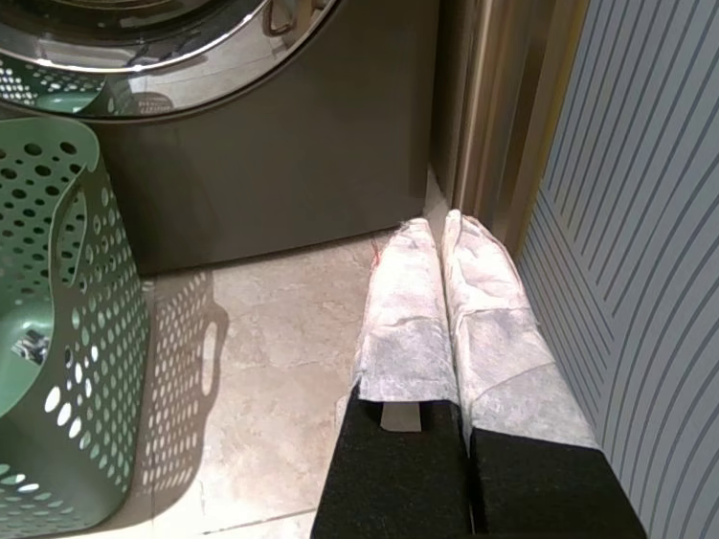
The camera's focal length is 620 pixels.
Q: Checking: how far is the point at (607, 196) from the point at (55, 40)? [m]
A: I'd say 0.552 m.
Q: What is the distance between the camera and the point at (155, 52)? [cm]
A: The point at (155, 52) sits about 63.4 cm away.
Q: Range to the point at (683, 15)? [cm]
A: The point at (683, 15) sits about 24.5 cm away.
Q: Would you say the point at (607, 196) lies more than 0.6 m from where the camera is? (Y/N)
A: N
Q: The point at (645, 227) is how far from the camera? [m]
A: Its depth is about 0.293 m.
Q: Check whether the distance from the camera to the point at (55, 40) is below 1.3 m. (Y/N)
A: Y
